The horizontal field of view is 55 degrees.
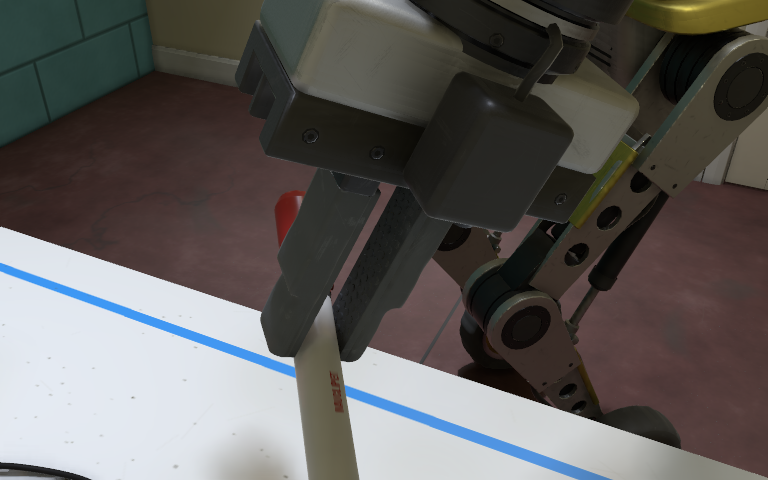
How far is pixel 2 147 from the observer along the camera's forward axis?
229.5 cm

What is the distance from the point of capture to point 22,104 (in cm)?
232.4

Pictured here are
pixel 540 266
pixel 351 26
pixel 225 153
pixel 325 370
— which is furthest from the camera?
pixel 225 153

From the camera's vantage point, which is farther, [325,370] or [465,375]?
[465,375]

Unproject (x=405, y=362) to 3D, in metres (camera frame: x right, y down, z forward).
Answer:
(0.013, 0.073, 0.437)

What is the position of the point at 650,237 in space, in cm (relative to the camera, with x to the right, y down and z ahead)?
(69.2, -0.6, 189.8)

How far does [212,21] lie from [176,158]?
0.654 metres

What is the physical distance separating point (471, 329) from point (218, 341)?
98.8 cm

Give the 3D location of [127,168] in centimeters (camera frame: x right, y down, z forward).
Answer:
(-76.7, -21.4, 218.7)

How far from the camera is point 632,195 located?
0.905 metres

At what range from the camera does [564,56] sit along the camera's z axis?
0.640 feet

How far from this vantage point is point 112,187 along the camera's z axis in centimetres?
209.3

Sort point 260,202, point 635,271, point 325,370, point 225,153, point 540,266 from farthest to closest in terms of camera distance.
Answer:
1. point 225,153
2. point 260,202
3. point 635,271
4. point 540,266
5. point 325,370

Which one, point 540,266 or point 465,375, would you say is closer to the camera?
point 540,266

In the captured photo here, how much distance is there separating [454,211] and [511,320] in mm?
750

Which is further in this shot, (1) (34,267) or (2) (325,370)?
(1) (34,267)

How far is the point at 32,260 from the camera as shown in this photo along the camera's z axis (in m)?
0.520

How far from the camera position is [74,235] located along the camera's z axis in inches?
74.36

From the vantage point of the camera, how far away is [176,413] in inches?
15.83

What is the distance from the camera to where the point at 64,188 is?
2.087m

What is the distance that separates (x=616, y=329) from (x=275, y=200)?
3.191 feet

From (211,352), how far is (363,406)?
102 mm

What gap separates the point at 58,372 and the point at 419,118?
0.323 meters
